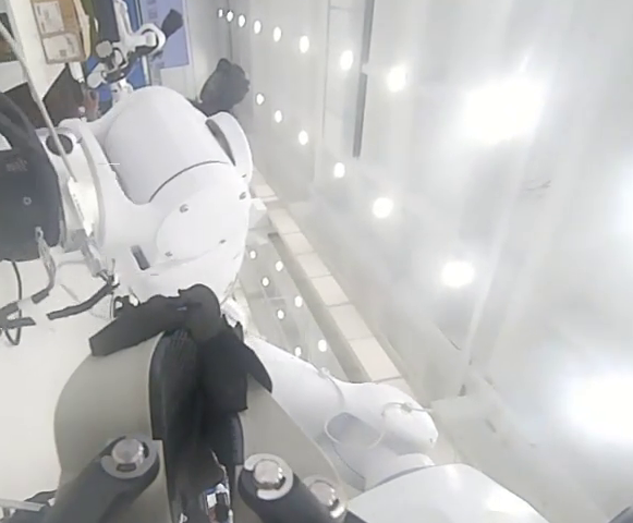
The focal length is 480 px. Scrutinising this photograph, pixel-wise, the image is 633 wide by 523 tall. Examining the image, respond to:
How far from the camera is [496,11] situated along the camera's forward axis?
15.522 ft

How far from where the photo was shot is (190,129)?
334 millimetres

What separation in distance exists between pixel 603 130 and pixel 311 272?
3.385 m

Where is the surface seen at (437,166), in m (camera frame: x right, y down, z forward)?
(1.096, -0.850, 5.419)

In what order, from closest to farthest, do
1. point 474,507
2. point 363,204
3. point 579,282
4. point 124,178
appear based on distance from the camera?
point 124,178, point 474,507, point 579,282, point 363,204

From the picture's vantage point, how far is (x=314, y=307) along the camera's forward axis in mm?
6375

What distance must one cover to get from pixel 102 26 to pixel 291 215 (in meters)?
4.644

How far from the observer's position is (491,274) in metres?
5.000

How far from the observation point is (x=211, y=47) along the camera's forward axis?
683.0 cm

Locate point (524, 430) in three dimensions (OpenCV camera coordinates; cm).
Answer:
(184.1, 160.5, 474.1)

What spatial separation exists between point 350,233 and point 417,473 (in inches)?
242.94

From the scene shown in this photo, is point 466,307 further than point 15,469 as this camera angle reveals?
Yes

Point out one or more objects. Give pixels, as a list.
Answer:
- black zip tie [219, 372]

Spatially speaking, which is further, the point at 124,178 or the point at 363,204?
the point at 363,204

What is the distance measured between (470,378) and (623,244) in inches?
71.41

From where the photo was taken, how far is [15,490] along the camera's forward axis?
1910mm

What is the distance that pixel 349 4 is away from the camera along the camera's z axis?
20.517ft

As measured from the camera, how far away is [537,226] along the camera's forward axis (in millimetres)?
4604
